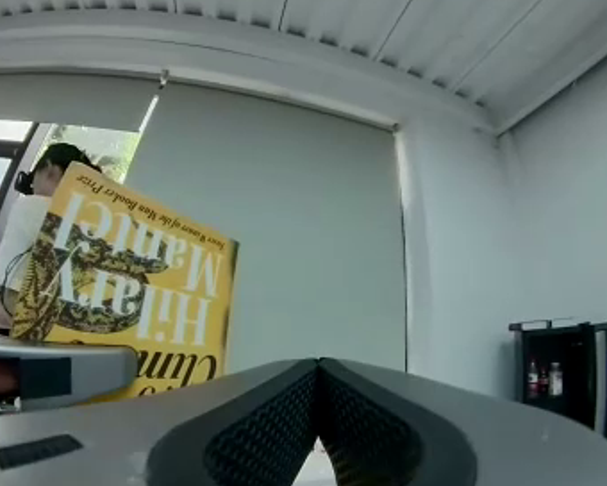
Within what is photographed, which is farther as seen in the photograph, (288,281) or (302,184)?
(302,184)

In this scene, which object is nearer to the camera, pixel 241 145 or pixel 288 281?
pixel 288 281

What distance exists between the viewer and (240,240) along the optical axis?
1473 mm

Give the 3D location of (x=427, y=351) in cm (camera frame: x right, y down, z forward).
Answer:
(68.0, 60.7, 136.1)

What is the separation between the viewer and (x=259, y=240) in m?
1.500

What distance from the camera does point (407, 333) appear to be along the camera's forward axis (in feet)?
5.071

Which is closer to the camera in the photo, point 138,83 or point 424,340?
point 424,340

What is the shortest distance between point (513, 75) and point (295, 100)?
5.857ft

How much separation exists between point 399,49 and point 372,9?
0.377m

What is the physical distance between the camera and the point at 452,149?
1.816m

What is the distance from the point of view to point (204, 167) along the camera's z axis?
5.002ft

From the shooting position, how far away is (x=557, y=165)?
1508 mm

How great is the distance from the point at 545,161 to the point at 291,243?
2.075 m

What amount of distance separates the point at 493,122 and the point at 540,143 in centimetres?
47.1

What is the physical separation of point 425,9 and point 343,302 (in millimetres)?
1921

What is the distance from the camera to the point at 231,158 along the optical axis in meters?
1.582

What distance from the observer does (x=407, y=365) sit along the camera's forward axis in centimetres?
148.8

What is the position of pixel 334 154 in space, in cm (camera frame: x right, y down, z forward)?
(21.2, -60.8, 178.2)

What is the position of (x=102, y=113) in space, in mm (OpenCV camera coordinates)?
(-1343, -835, 1453)

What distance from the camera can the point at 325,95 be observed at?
1.752m

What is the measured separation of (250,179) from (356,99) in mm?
991
